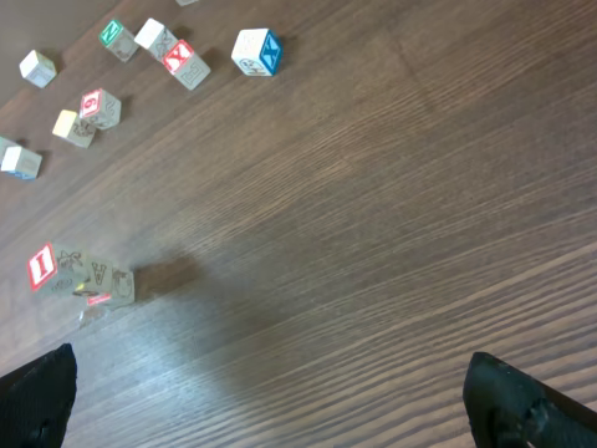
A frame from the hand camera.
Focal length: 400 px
**Question:** Find the distance between point (383, 322) and the camera. Answer in cm. Digits only.
**Answer:** 28.1

**Question:** Point (440, 173) is it farther from camera than point (41, 415)?
**Answer:** Yes.

**Question:** what depth is point (282, 393) at
Answer in cm. Digits only.
**Answer:** 29.4

**Question:** What's the depth of point (229, 220) in this frame? Answer in cm. Digits only.
**Answer:** 35.1

